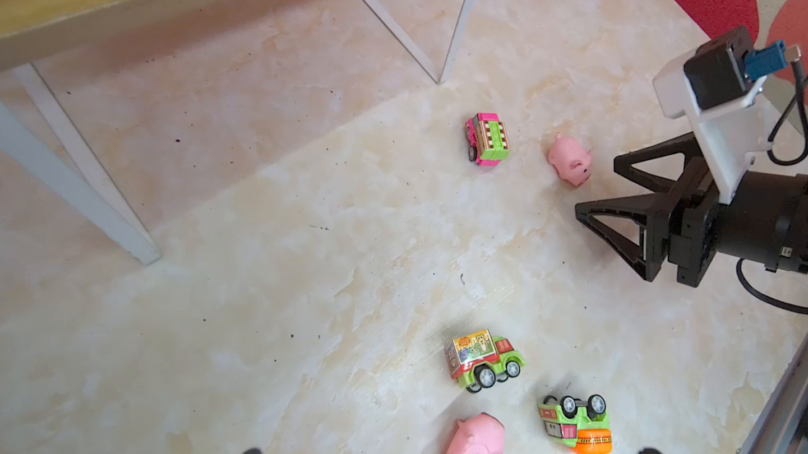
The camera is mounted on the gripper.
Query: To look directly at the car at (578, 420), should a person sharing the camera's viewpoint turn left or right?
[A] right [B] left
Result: A
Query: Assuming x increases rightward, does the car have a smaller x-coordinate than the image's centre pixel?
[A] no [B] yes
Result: A
